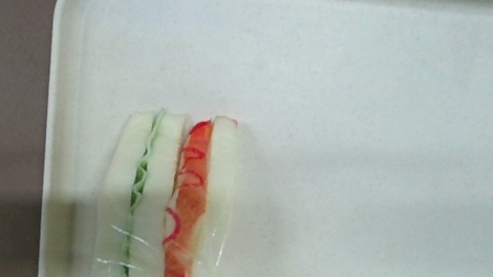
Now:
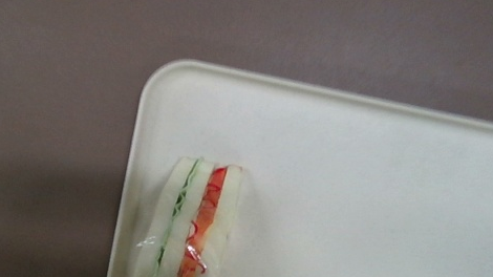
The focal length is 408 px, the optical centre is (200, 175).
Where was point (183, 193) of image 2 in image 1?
[143, 166]
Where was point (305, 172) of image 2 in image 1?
[330, 111]
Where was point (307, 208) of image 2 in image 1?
[340, 166]
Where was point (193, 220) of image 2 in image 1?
[170, 208]
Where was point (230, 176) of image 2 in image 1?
[218, 133]
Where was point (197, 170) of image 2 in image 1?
[160, 129]
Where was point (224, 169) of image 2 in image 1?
[208, 123]
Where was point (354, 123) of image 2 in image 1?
[393, 26]
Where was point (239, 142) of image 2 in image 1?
[222, 76]
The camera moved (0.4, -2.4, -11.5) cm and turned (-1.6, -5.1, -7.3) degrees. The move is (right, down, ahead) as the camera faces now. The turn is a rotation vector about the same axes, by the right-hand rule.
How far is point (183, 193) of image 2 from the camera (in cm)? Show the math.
Match in image 1: (143, 166)
Lens distortion: small
Corrected for the turn = (143, 166) rotated by (1.6, 5.1, 7.3) degrees = (182, 150)
Disparity in y = 150 - 193 = -43 px
Pixels from centre = 150 - 175 = -25 px
Depth = (focal length × move down - pixels from centre × move ahead) / disparity = (408 × (-2.4) - (-25) × (-11.5)) / (-43) = (-979.2 - 287.5) / (-43) = -1266.7 / (-43) = 29.5 cm
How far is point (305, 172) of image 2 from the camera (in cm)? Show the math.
Match in image 1: (330, 111)
Lens distortion: small
Corrected for the turn = (330, 111) rotated by (1.6, 5.1, 7.3) degrees = (380, 117)
Disparity in x = 380 - 305 = 75 px
Pixels from centre = 380 - 200 = 180 px
Depth = (focal length × move right - pixels from centre × move ahead) / disparity = (408 × 0.4 - 180 × (-11.5)) / 75 = (163.2 - (-2070)) / 75 = 2233.2 / 75 = 29.8 cm
